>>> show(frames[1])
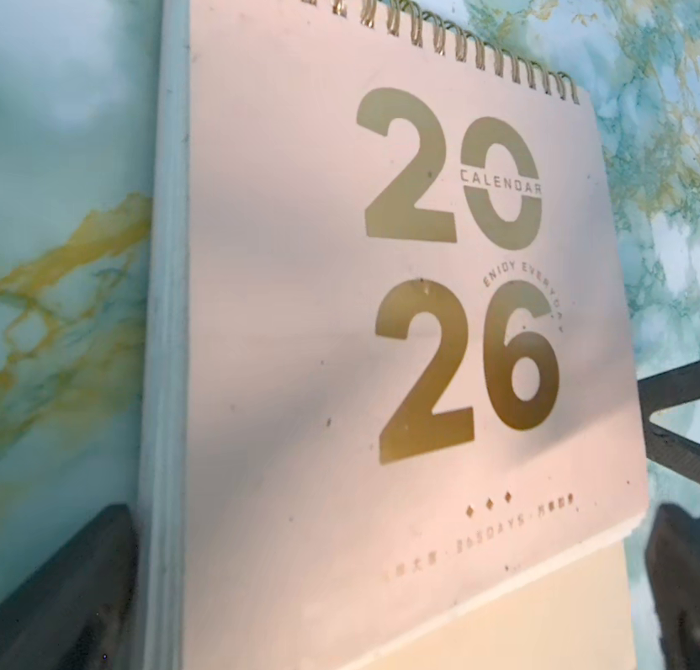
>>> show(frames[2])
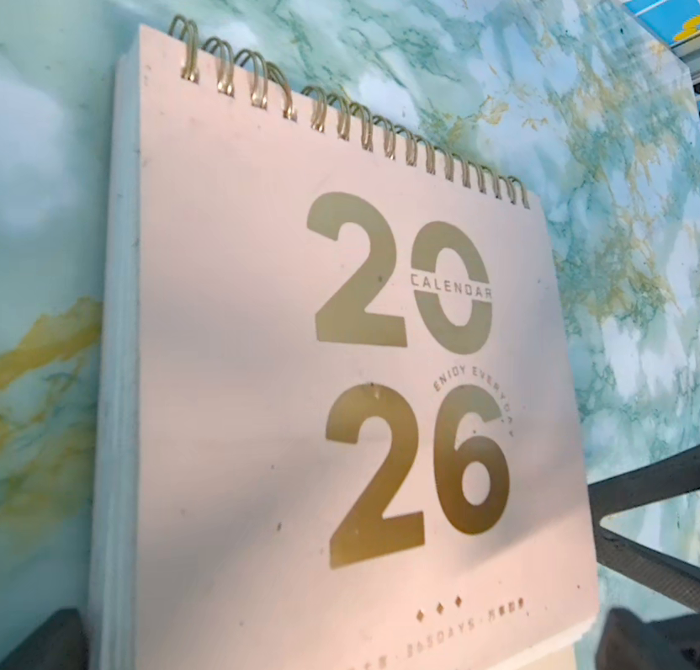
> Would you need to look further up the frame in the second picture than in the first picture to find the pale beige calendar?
no
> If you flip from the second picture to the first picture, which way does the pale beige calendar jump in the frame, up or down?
up
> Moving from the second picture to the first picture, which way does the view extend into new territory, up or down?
down
